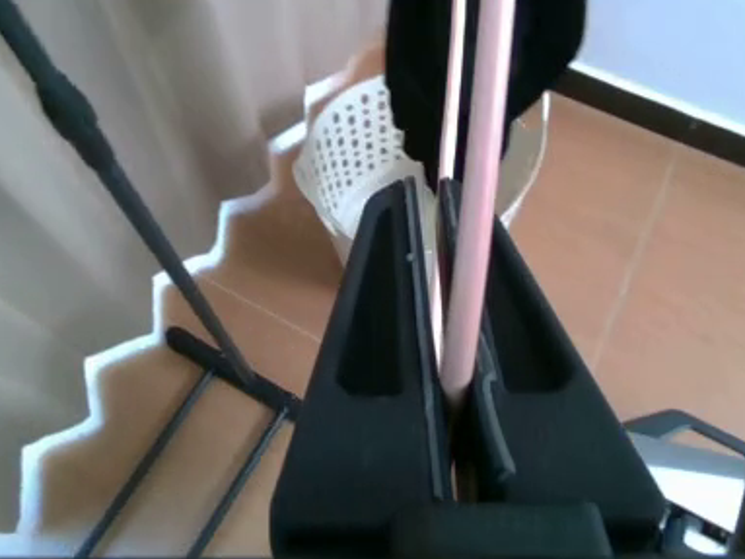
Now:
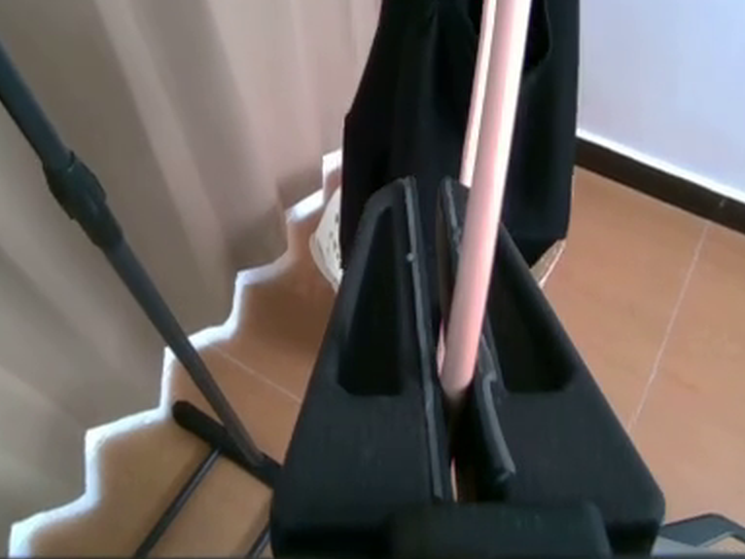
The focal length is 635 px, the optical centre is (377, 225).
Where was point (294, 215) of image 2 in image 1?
[277, 146]
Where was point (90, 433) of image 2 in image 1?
[89, 360]
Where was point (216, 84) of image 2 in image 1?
[194, 12]
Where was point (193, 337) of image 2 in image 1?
[186, 266]
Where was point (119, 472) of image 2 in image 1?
[119, 395]
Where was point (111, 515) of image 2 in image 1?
[114, 436]
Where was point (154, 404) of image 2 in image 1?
[148, 329]
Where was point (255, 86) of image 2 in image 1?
[233, 14]
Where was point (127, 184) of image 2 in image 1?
[111, 114]
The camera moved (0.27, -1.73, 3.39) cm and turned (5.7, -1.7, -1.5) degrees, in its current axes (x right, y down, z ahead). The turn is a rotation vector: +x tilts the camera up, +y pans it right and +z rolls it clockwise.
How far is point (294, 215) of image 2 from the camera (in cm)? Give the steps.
Match in image 1: (277, 146)
Lens distortion: small
With the camera's turn undone = (277, 146) rotated by (-5.7, 1.7, 1.5) degrees = (298, 207)
Parallax in y = 207 - 215 = -8 px, too small to triangulate
Depth by eye: about 140.4 cm
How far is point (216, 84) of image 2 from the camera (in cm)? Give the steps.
Match in image 1: (194, 12)
Lens distortion: small
With the camera's turn undone = (194, 12) rotated by (-5.7, 1.7, 1.5) degrees = (224, 77)
Parallax in x = 224 - 216 = 8 px, too small to triangulate
Depth by eye: about 92.2 cm
